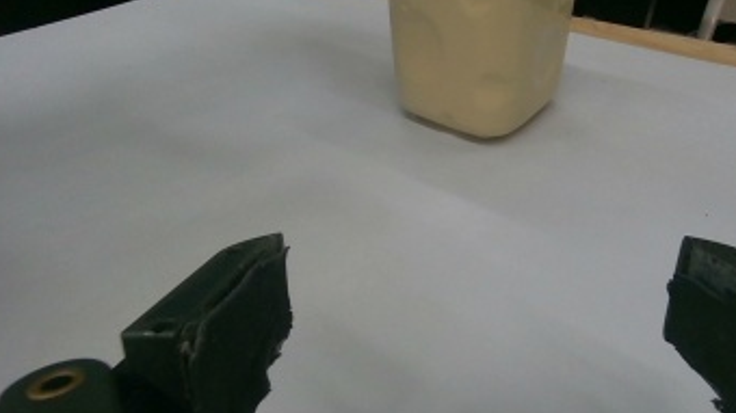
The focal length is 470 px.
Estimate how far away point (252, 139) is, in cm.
28.6
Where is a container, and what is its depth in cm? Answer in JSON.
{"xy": [479, 24], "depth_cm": 22.2}
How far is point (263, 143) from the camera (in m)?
0.281
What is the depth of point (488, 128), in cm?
26.1
